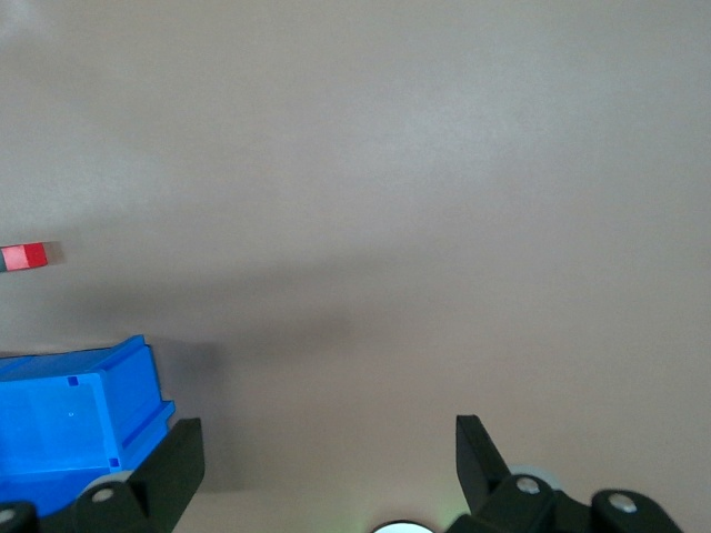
Prompt: Estimate depth: the red cube. I need it in centimetres. Number only. If it isn't there, say skip.
Response: 63

Prompt: Using depth, how far is pixel (621, 275) from pixel (561, 389)? I need it in centimetres. Number only.
Response: 19

Prompt: What distance separates pixel (49, 438) from the camera? I need it in centimetres. Number only.
Response: 72

